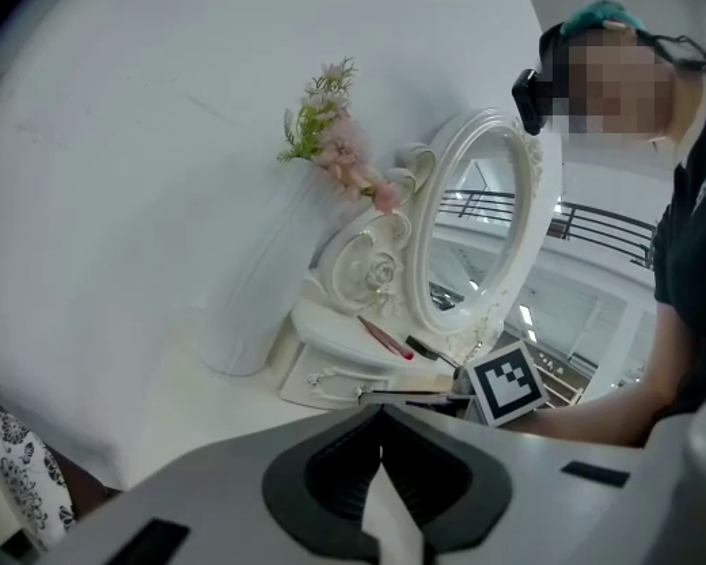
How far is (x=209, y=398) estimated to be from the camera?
0.159m

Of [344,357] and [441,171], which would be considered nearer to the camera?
[344,357]

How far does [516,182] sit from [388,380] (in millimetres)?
764

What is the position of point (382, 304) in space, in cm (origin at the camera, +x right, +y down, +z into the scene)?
(5.6, 4.3, 39.0)

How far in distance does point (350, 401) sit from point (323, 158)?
0.893 feet

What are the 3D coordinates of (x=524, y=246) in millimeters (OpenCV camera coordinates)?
(636, -153, 615)

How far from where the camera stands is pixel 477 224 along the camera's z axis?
10.404 feet

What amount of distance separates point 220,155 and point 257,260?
6.56 inches

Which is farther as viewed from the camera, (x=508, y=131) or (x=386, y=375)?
(x=508, y=131)

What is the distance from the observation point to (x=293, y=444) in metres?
0.060

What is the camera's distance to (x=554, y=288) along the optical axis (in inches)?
98.82

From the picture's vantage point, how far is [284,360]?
9.03 inches

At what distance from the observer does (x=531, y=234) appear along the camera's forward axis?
0.661m

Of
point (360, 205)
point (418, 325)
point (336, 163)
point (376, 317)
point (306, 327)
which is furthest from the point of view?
point (418, 325)

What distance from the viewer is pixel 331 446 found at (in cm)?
6.1

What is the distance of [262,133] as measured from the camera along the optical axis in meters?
0.238

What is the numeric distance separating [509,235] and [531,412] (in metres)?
0.717

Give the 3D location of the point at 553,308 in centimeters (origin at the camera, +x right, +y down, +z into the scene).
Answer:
(402.4, 44.0, 299.1)

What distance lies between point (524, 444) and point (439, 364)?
0.413 m

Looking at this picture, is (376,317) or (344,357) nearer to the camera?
(344,357)

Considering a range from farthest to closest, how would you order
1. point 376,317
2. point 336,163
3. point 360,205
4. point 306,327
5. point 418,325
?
point 418,325
point 376,317
point 360,205
point 306,327
point 336,163

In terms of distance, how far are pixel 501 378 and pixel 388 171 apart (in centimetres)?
34.8

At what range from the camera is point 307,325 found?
0.219m
